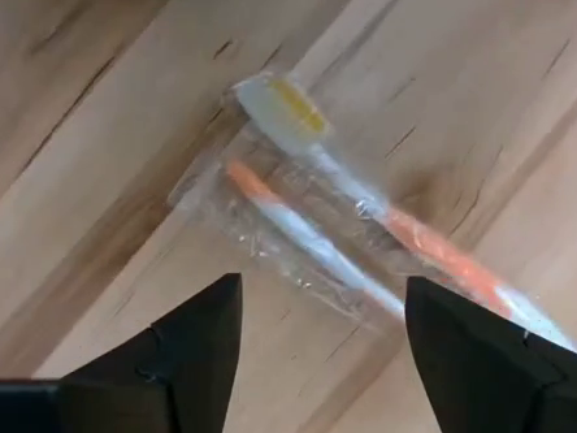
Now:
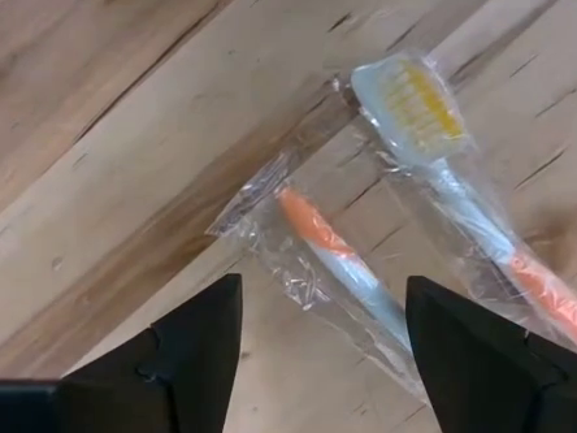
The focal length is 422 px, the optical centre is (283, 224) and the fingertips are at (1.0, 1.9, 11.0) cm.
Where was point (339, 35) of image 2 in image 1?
[224, 59]
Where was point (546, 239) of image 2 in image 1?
[415, 195]
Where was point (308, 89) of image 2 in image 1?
[206, 103]
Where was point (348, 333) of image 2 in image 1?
[293, 275]
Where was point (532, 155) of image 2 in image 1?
[391, 132]
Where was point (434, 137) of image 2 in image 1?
[306, 133]
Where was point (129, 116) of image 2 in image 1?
[64, 143]
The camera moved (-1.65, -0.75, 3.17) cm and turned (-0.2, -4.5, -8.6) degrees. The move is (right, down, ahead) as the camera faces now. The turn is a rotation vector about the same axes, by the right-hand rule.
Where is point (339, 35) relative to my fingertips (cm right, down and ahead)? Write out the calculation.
Same point in image 1: (224, 59)
Lens distortion: small
With the camera's turn undone = (224, 59) rotated by (0.2, 4.5, 8.6) degrees = (283, 54)
Parallax in x = 283 - 339 = -56 px
Pixels from centre = 283 - 283 = 0 px
Depth = (focal length × move right - pixels from centre × move ahead) / parallax = (422 × (-1.65) - 0 × 3.17) / (-56) = (-696.3 - 0) / (-56) = -696.3 / (-56) = 12.4 cm
Right of the camera = (x - centre x) × depth / focal length = (339 - 283) × 12.4 / 422 = 1.6 cm
Down from the camera = (y - centre y) × depth / focal length = (35 - 224) × 12.4 / 422 = -5.6 cm
Offset = (right, down, depth) - fingertips = (1.6, -5.6, 12.4) - (1.0, 1.9, 11.0) = (0.6, -7.5, 1.4) cm
Is that point where the fingertips would close? no
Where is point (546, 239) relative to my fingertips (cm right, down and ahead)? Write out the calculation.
Same point in image 1: (415, 195)
Lens distortion: small
With the camera's turn undone = (415, 195) rotated by (0.2, 4.5, 8.6) degrees = (455, 216)
Parallax in x = 455 - 546 = -91 px
Pixels from centre = 455 - 283 = 172 px
Depth = (focal length × move right - pixels from centre × move ahead) / parallax = (422 × (-1.65) - 172 × 3.17) / (-91) = (-696.3 - 545.24) / (-91) = -1241.54 / (-91) = 13.6 cm
Right of the camera = (x - centre x) × depth / focal length = (546 - 283) × 13.6 / 422 = 8.5 cm
Down from the camera = (y - centre y) × depth / focal length = (239 - 224) × 13.6 / 422 = 0.5 cm
Offset = (right, down, depth) - fingertips = (8.5, 0.5, 13.6) - (1.0, 1.9, 11.0) = (7.5, -1.4, 2.6) cm
Is that point where the fingertips would close? no
